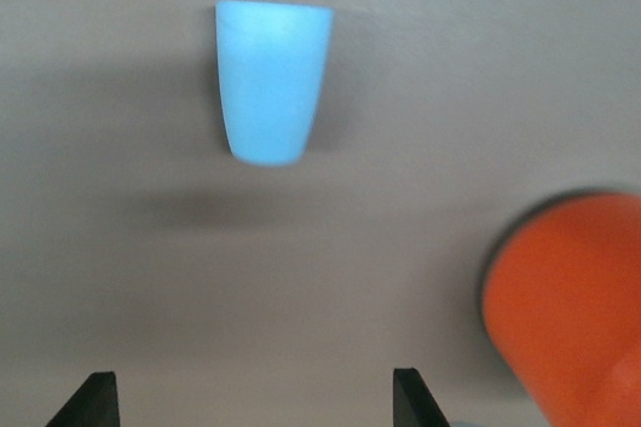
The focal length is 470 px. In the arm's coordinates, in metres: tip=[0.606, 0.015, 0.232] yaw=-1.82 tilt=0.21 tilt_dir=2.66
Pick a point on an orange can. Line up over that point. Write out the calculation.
Orange can: at (576, 289)
Where the gripper would land: (284, 189)
Gap right in the picture ≈ 0.196 m
Gap up in the picture ≈ -0.043 m
Picture right, in the arm's axes = (cos(yaw), sin(yaw)) = (cos(-1.82), sin(-1.82)) = (-0.247, -0.969)
Picture up, in the arm's axes = (-sin(yaw), cos(yaw)) = (0.969, -0.247)
Move = gap right * picture right + gap up * picture up = 0.196 * (-0.247, -0.969) + (-0.043) * (0.969, -0.247) = (-0.090, -0.179) m
New position = tip + move = (0.606, 0.015) + (-0.090, -0.179) = (0.516, -0.164) m
Length of the move = sqrt((-0.090)^2 + (-0.179)^2) = 0.200 m
Already lined up (within 0.02 m)? 0.200 >= 0.02, so no
